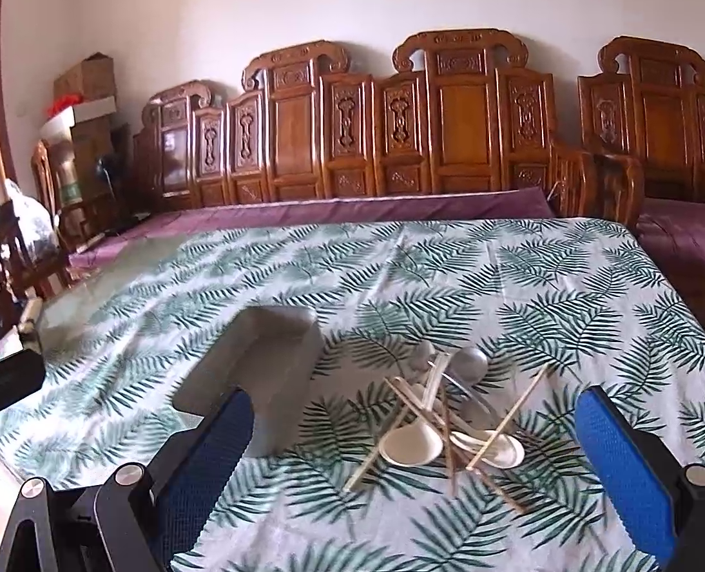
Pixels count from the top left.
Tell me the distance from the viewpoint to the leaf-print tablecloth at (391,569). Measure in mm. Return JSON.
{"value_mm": 250}
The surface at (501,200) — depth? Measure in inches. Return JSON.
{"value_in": 50.1}
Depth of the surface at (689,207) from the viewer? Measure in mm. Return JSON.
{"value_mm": 1002}
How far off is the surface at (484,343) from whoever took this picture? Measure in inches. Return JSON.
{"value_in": 18.9}
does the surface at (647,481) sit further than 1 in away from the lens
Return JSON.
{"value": true}
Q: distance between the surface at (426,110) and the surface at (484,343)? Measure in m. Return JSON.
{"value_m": 1.179}
